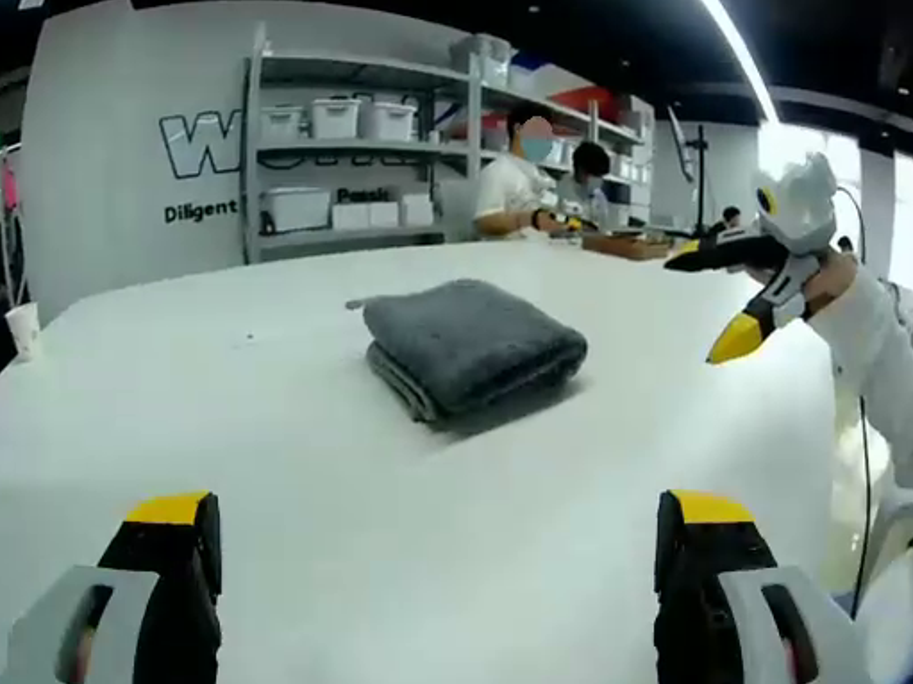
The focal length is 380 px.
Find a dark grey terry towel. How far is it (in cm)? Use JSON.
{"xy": [460, 345], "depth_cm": 31.9}
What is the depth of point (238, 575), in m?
0.150
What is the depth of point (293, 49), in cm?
207.4
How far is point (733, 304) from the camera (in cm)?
69.0
